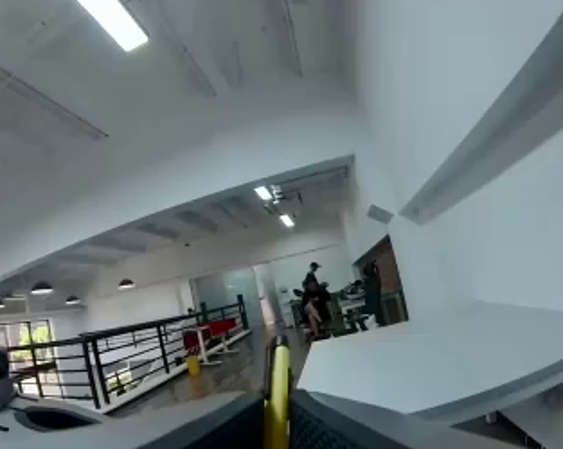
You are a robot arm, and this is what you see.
The estimated depth of the spot at (105, 157) from the camera is 9.6ft.
The camera's distance to the spot at (144, 115) comes out to 9.6ft.
When the spot at (294, 108) and the spot at (452, 381) are compared by distance to the camera, the closer is the spot at (452, 381).
From the camera, the spot at (312, 236) is more distant than the spot at (452, 61) by 15.0ft.
By my estimate, the spot at (234, 250) is 17.7ft from the camera.
